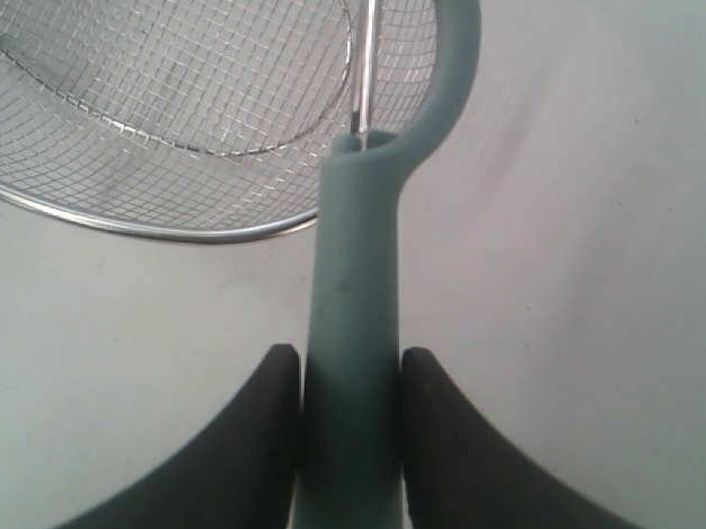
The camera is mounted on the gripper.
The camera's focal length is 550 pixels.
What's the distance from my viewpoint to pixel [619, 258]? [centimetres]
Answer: approximately 26.3 cm
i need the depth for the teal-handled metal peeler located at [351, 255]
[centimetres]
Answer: approximately 11.3 cm
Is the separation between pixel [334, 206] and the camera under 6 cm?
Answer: no
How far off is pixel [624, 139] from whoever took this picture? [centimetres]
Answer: approximately 26.1 cm
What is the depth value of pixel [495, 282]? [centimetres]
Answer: approximately 26.8 cm
